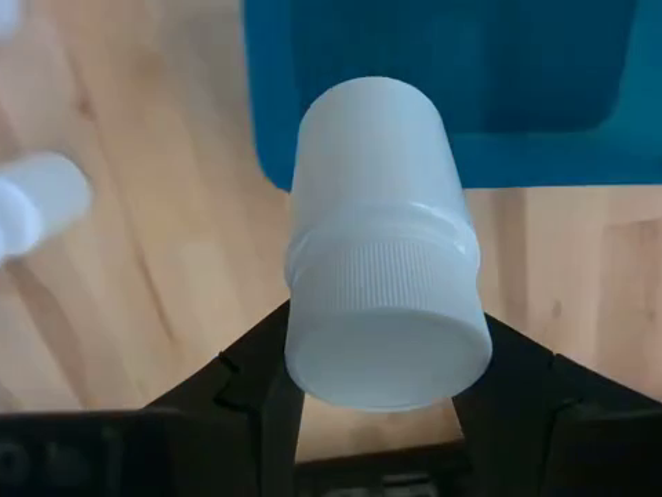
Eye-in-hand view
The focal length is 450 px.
The real width of the white pill bottle at [377, 207] is roughly 4 centimeters.
The range from the camera to the white pill bottle at [377, 207] is 8 centimeters.
